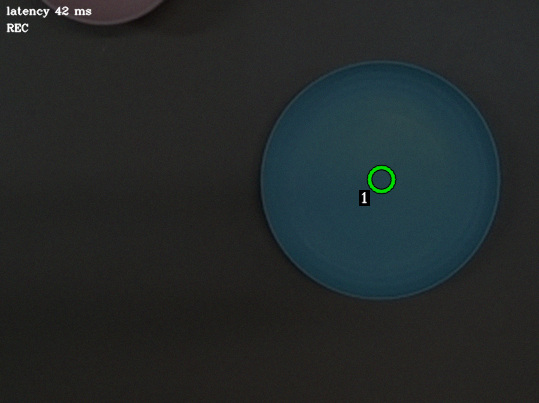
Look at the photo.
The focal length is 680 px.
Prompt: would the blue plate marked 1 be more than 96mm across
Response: Yes.

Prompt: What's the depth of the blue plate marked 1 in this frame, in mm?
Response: Around 581mm.

